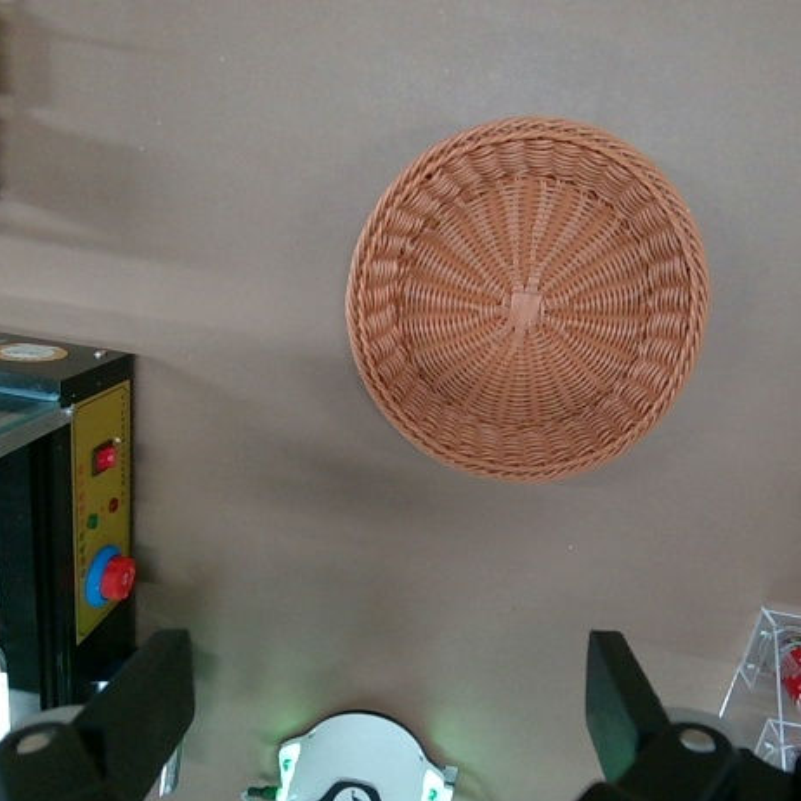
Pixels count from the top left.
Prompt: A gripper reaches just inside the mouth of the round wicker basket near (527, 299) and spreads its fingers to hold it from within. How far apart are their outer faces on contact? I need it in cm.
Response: 27.4

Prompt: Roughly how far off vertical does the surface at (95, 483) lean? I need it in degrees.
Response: 1

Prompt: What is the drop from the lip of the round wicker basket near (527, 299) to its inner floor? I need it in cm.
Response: 4.3

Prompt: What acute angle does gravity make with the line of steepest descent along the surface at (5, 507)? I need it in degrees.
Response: 80

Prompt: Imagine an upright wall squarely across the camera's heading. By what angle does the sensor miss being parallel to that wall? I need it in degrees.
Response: 74

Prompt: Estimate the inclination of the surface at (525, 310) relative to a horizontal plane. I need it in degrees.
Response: 2

